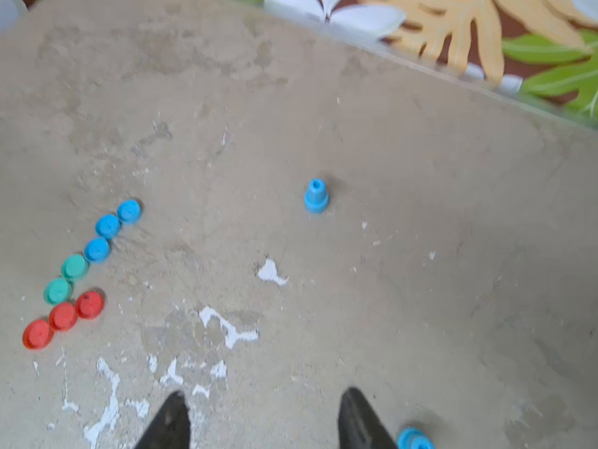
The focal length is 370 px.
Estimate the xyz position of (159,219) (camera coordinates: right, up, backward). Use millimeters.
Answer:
(-159, 6, -403)

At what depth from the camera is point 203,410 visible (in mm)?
332

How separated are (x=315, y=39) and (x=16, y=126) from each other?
16.69 inches

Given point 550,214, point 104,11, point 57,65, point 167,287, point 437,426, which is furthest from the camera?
point 104,11

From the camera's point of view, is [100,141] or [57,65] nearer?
[100,141]

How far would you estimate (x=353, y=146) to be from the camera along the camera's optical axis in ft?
1.468

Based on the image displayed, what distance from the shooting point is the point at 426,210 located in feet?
1.362

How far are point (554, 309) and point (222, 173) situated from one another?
35.4 centimetres

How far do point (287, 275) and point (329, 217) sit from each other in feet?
0.252

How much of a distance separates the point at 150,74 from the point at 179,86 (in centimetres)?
5.1

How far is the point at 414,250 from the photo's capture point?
1.303 feet

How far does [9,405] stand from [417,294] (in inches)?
15.55

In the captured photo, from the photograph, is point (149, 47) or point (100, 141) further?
point (149, 47)

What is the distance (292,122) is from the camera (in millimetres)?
460

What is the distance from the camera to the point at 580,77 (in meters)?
0.465

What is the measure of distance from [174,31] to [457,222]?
1.496 ft

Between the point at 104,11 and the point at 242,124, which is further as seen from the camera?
the point at 104,11

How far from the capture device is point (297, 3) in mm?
564

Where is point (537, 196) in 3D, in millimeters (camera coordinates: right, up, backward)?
(252, 30, -426)

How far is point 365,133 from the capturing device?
456mm

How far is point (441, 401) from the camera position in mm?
343

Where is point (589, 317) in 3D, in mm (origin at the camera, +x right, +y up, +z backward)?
(262, -78, -376)

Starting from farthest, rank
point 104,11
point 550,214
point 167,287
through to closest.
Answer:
1. point 104,11
2. point 550,214
3. point 167,287
